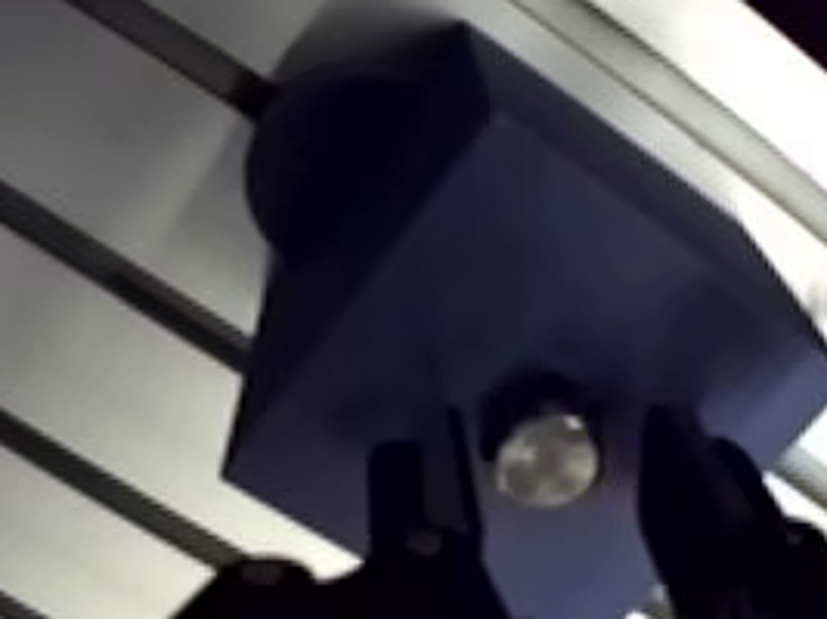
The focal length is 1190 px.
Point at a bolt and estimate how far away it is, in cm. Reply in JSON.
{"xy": [543, 456], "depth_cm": 17.8}
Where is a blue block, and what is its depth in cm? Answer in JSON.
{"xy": [512, 317], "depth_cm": 17.6}
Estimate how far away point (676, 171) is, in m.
0.24
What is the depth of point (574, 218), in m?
0.17
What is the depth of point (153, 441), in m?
0.27
